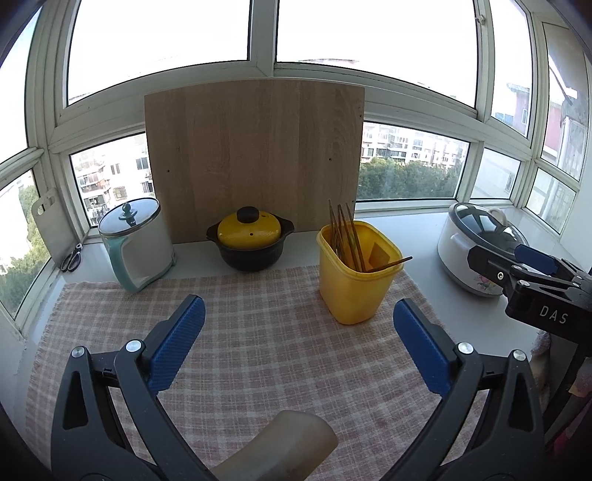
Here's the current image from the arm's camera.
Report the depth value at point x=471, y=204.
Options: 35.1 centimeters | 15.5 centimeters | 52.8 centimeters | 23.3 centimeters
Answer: 52.8 centimeters
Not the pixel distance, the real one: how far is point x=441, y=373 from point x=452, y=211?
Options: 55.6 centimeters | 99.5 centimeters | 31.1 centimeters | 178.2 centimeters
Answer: 55.6 centimeters
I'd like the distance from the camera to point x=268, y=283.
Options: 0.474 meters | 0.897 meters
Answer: 0.474 meters
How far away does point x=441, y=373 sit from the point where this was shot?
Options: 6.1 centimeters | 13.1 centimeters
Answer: 6.1 centimeters
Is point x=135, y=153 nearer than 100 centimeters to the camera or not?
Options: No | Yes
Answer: Yes
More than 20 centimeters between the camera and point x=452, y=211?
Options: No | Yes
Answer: Yes
